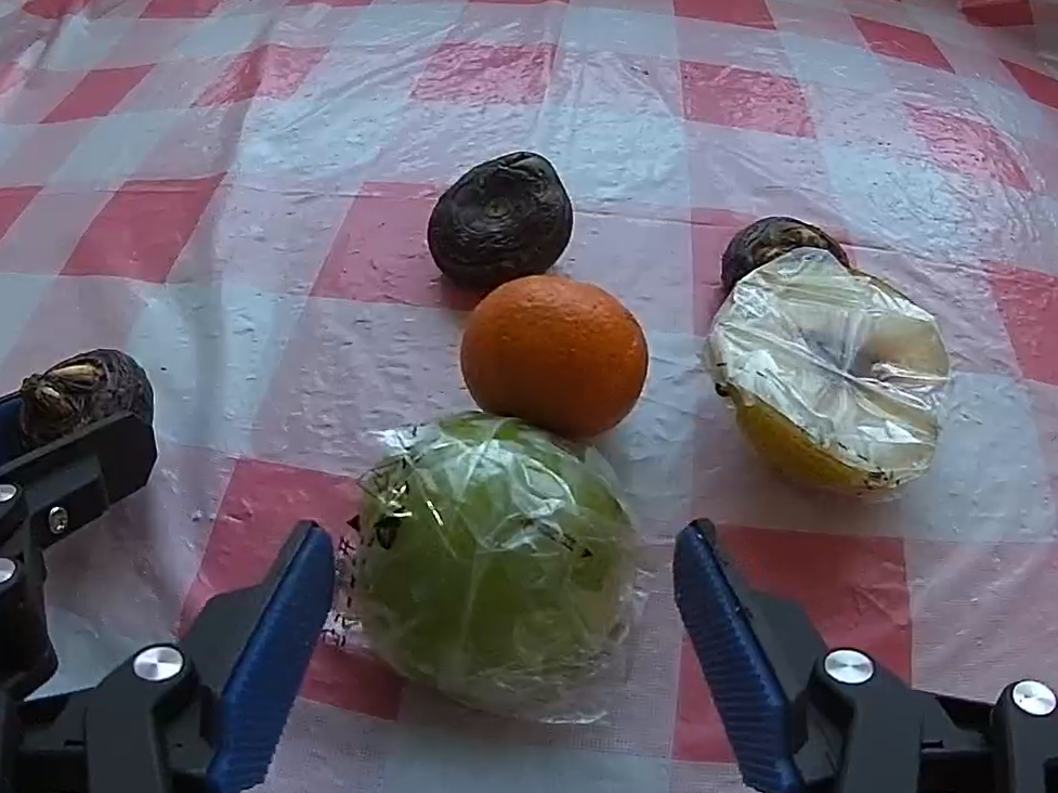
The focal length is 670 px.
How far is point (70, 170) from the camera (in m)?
0.253
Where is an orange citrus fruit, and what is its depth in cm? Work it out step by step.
Position in the image: (551, 351)
Edges: (465, 325), (643, 380)
Size in the image = √((643 − 465)² + (380 − 325)²) = 186 px
True size ≈ 4.0 cm
Depth = focal length × true size ÷ size in the image = 670 × 4.0 ÷ 186 = 14.4 cm
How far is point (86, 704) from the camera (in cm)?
6.4
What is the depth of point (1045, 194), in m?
0.220
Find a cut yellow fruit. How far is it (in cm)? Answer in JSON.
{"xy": [834, 371], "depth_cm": 13.4}
